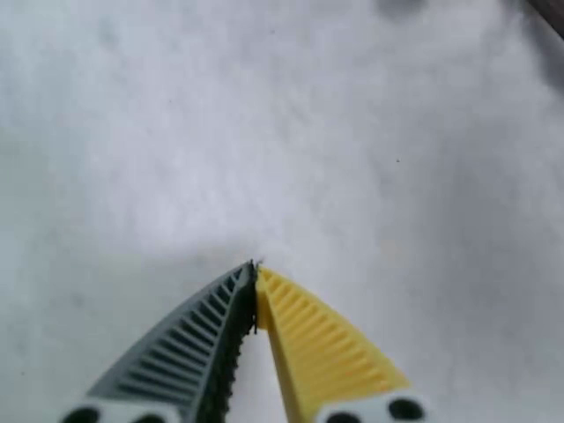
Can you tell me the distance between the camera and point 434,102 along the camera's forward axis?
0.135 m

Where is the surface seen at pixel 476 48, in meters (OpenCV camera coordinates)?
(0.068, -0.053, 0.135)

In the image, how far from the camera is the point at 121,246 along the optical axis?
0.136 metres

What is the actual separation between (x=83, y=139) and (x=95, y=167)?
0.036 ft

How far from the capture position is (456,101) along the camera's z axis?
0.440 feet

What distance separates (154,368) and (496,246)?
109mm

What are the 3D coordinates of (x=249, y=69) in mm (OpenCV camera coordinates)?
(-9, -48, 139)

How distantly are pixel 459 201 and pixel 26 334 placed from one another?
0.151 m

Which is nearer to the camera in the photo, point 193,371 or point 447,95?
point 193,371

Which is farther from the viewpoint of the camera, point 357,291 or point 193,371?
point 357,291

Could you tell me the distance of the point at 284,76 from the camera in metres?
0.138

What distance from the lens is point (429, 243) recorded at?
0.430ft

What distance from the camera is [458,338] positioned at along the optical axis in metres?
0.128

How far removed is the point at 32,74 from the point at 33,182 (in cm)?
3.9

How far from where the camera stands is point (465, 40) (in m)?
0.136

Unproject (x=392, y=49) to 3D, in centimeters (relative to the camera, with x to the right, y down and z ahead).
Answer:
(4.0, -5.4, 13.7)

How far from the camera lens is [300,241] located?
0.437 feet

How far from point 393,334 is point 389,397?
2.10 inches

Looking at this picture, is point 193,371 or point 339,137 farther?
point 339,137

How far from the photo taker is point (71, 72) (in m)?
0.143
